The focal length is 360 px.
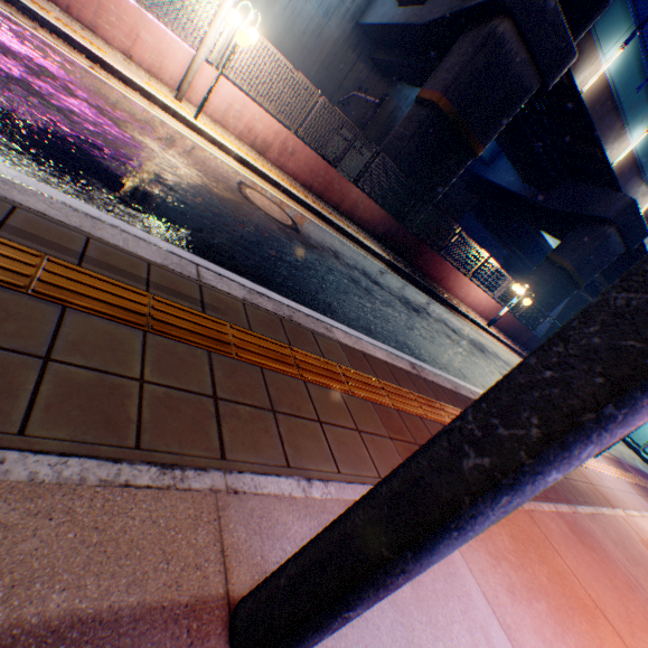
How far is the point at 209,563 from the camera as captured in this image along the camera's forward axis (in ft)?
3.82

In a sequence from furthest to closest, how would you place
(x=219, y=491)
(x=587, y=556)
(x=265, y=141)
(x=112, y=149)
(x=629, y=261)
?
1. (x=629, y=261)
2. (x=265, y=141)
3. (x=112, y=149)
4. (x=587, y=556)
5. (x=219, y=491)

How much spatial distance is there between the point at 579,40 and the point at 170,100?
15.3m

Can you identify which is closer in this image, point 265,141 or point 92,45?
point 92,45

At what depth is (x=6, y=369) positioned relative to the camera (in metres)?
1.18

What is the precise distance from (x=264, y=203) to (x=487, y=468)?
6802mm

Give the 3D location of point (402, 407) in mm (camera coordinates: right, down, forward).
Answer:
(663, 713, 3098)

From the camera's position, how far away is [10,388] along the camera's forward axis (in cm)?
114

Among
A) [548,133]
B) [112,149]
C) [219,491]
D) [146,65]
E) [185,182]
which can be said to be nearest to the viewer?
[219,491]

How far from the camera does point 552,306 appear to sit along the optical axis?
74.9ft

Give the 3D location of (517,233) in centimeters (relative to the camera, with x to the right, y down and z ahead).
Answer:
(2543, -1200, 4750)

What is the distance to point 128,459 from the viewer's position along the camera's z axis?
1.23m

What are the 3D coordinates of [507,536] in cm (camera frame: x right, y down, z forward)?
(130, 150, 262)

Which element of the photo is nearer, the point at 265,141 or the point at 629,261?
the point at 265,141

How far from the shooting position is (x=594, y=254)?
20814 millimetres

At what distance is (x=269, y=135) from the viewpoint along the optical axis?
9.69 metres

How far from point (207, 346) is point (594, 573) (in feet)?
12.2

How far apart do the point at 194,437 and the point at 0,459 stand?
62 cm

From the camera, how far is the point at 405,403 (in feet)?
10.6

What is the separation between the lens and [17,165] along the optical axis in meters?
2.46

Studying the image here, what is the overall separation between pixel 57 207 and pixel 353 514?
229 centimetres

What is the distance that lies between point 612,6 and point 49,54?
18126 millimetres

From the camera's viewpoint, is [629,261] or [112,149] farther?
[629,261]
